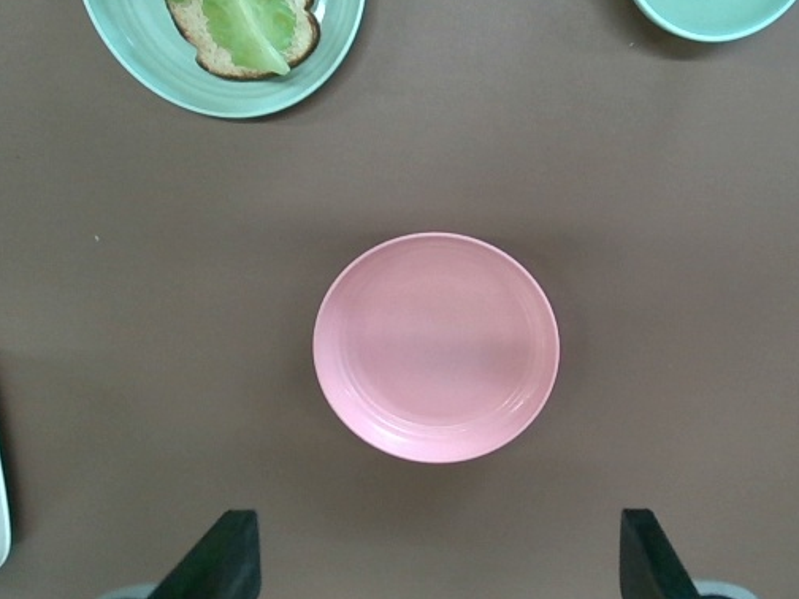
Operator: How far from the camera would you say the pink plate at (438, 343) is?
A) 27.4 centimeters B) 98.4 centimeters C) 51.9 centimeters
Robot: C
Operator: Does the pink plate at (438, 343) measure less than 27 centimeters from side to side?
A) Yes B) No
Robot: A
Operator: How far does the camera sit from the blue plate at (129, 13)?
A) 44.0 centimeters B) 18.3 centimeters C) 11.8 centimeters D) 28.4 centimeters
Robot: A
